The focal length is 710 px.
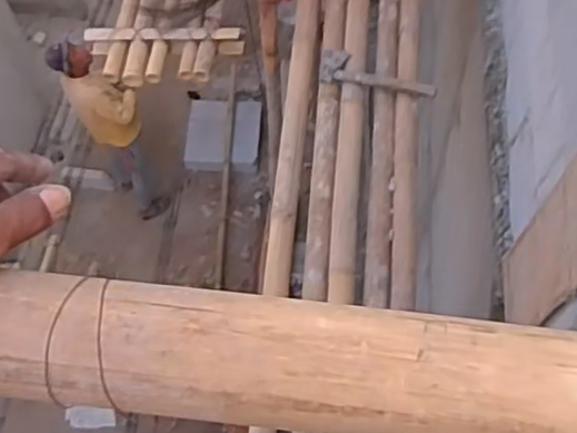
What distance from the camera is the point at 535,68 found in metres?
1.681

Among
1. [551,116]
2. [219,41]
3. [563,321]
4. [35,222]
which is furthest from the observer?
[219,41]

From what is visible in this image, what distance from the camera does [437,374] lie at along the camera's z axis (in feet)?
1.118

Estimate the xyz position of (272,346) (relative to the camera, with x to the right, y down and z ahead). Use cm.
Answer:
(-0.8, 6.3, 34.6)

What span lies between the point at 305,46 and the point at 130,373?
1702 mm

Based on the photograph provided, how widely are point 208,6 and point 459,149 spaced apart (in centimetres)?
112.0

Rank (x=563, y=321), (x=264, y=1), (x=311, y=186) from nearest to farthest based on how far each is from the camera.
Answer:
(x=563, y=321)
(x=311, y=186)
(x=264, y=1)

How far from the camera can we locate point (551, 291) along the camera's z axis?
54.89 inches

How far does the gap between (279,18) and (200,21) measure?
0.534m

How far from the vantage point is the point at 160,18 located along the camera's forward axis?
200.9 cm

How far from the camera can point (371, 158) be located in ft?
5.894

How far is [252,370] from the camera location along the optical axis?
1.135 ft

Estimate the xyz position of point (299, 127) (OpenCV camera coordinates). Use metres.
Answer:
(0.029, -0.229, 1.832)

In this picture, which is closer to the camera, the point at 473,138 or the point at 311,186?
the point at 311,186

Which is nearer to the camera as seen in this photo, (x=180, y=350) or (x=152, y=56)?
(x=180, y=350)

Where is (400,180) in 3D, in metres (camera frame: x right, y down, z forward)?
(0.278, -0.088, 1.770)

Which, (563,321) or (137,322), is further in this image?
(563,321)

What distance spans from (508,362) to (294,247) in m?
1.353

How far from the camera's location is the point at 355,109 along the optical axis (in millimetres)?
1844

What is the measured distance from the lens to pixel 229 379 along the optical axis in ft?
1.140

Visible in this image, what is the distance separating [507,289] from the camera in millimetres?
1732

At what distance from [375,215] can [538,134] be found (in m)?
0.416

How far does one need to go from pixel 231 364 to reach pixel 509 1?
1877mm
